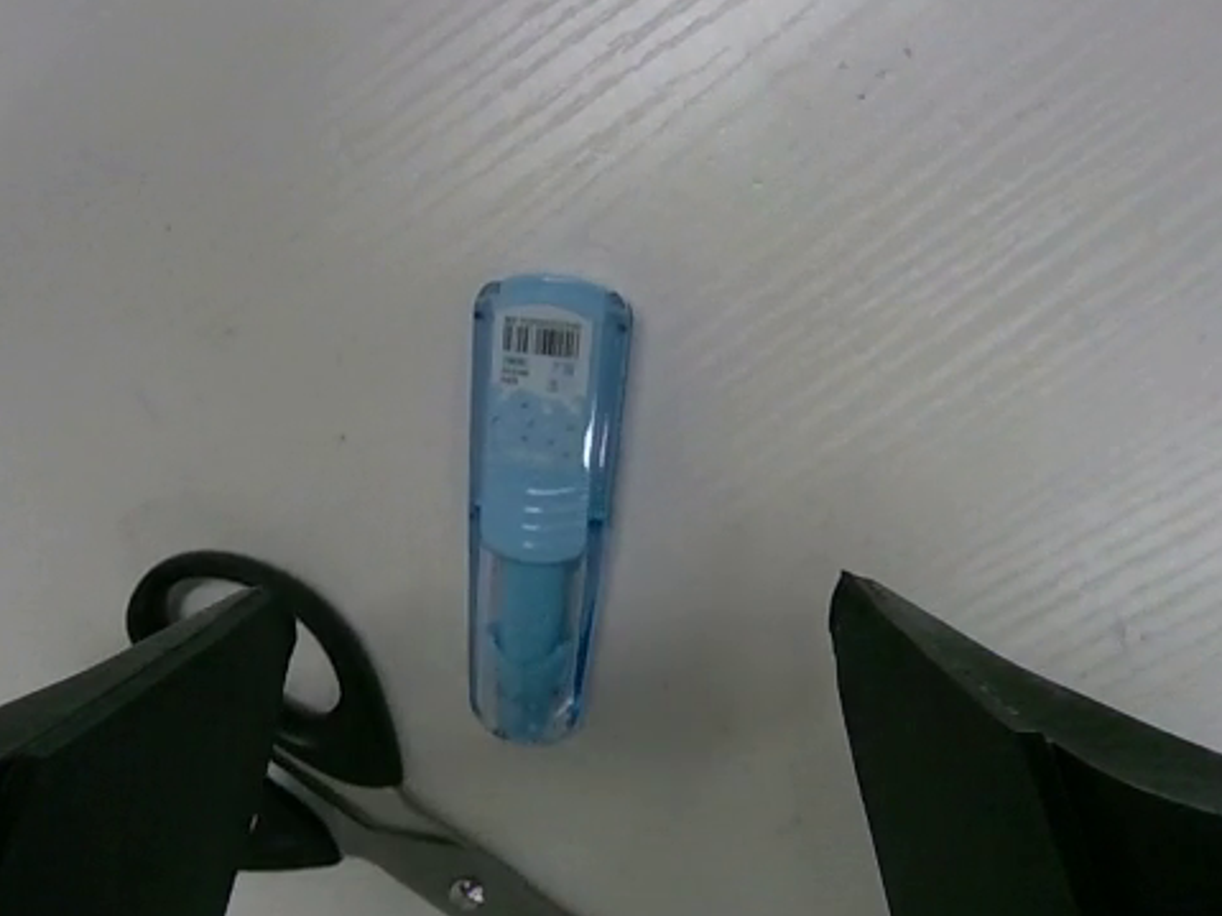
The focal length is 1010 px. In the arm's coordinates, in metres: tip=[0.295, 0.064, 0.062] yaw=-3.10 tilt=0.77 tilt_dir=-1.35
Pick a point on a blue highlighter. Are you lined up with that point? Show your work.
Blue highlighter: at (552, 332)
Going straight down, the gripper lands at: (591, 566)
Error right in the image ≈ -0.005 m
Error up in the image ≈ 0.039 m
Image right, in the arm's axes = (cos(yaw), sin(yaw)) = (cos(-3.10), sin(-3.10)) = (-0.999, -0.042)
Image up, in the arm's axes = (-sin(yaw), cos(yaw)) = (0.042, -0.999)
Move = error right × image right + error up × image up = -0.005 × (-0.999, -0.042) + 0.039 × (0.042, -0.999) = (0.007, -0.039) m
New position = tip + move = (0.295, 0.064) + (0.007, -0.039) = (0.302, 0.025) m
Length of the move = √(0.007² + (-0.039)²) = 0.040 m
Lined up (within 0.02 m)? 0.040 ≥ 0.02, so no
